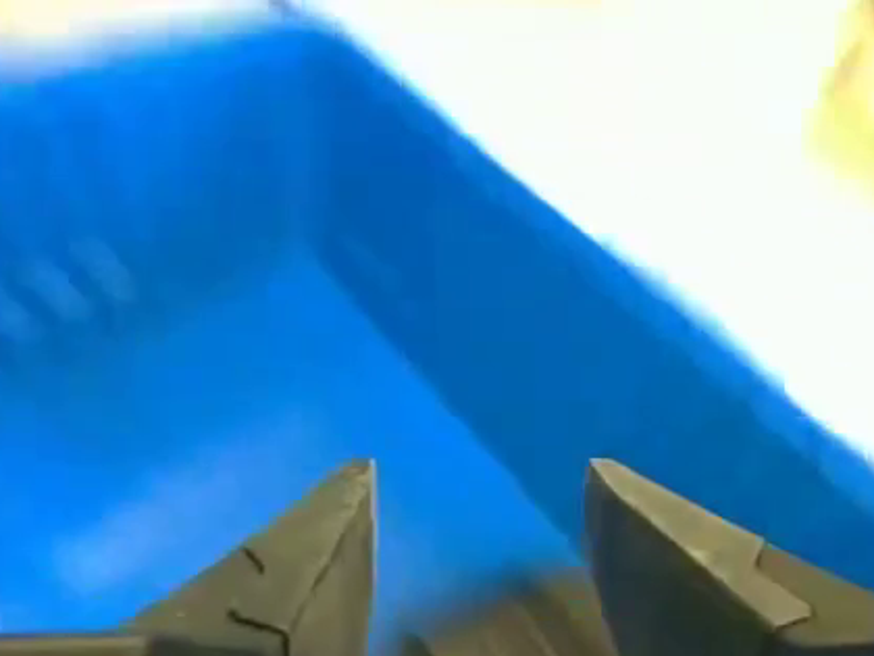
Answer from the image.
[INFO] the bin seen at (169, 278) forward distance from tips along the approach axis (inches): 14.6
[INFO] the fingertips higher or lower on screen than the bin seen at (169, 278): lower
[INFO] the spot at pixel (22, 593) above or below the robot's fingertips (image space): below
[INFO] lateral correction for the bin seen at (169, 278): left
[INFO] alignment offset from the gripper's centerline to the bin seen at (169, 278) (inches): left: 7.7 and down: 2.0
